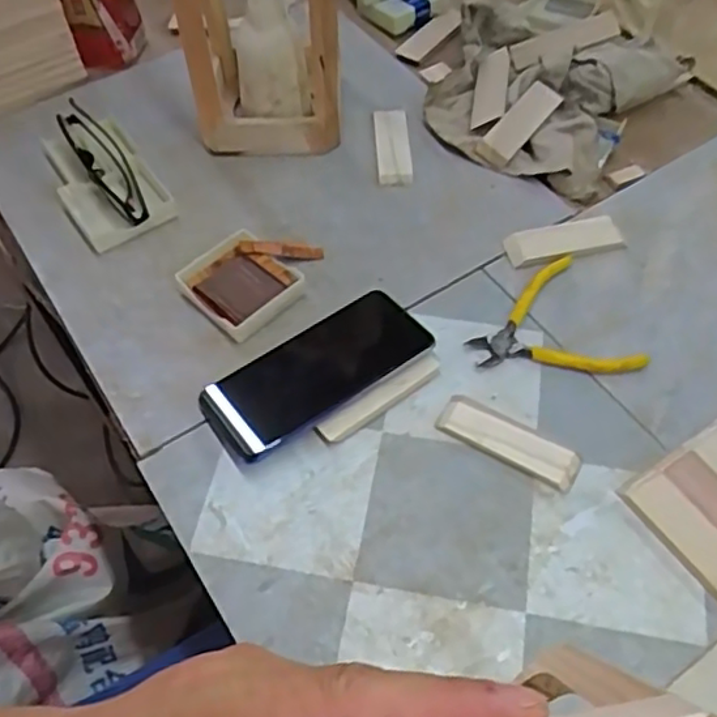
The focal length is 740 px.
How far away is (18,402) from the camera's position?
1.376 meters

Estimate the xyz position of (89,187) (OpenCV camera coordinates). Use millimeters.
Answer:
(-231, -147, 639)

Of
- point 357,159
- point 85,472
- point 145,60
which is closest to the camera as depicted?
point 357,159

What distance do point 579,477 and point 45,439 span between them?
112.6 centimetres

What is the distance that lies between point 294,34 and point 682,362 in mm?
393

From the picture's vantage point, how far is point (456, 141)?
2.144 feet

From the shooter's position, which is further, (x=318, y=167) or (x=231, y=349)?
(x=318, y=167)

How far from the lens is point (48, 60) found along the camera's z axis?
700 mm

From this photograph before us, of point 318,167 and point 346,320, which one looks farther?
point 318,167

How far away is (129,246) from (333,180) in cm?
18.0

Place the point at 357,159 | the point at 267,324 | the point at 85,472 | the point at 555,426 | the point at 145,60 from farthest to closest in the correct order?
the point at 85,472, the point at 145,60, the point at 357,159, the point at 267,324, the point at 555,426

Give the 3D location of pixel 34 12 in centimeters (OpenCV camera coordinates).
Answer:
(-29.2, -31.3, 67.1)

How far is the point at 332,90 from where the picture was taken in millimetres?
617

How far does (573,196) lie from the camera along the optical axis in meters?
0.637

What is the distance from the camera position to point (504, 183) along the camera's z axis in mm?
641

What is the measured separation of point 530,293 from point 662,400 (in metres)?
0.125

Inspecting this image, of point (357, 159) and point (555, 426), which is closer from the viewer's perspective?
point (555, 426)

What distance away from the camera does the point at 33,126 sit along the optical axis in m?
0.701

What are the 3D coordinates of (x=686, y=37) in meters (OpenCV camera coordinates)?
(0.329, -0.323, 0.737)

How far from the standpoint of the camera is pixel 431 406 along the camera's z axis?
1.723 ft

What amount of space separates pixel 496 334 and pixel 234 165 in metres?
0.290

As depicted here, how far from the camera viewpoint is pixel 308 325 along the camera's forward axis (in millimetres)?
562

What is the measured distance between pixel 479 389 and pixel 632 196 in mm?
242
